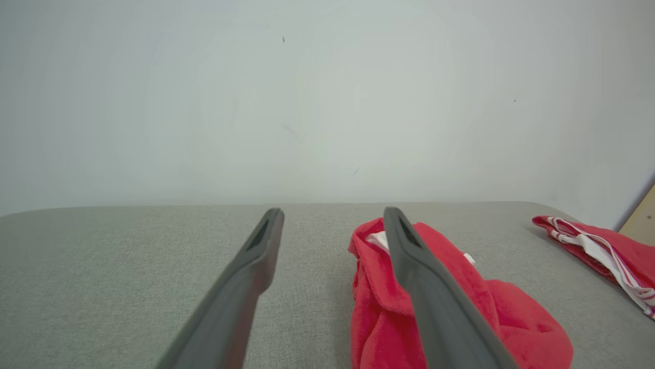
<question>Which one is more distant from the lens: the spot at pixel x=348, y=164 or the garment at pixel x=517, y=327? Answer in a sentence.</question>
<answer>I'd go with the spot at pixel x=348, y=164.</answer>
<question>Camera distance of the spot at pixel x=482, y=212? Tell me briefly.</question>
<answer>Roughly 0.462 meters.</answer>
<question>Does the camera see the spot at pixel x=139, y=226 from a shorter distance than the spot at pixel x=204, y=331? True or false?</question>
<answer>false</answer>
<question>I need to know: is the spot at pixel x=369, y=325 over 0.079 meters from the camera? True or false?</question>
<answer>true</answer>
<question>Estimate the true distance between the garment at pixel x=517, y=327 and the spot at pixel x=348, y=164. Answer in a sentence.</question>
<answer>I'd say 0.421 meters.</answer>
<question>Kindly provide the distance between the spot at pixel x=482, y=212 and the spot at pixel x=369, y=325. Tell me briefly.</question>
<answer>approx 0.397 meters</answer>
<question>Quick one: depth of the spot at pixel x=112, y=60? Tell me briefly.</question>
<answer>Depth: 0.389 meters.</answer>
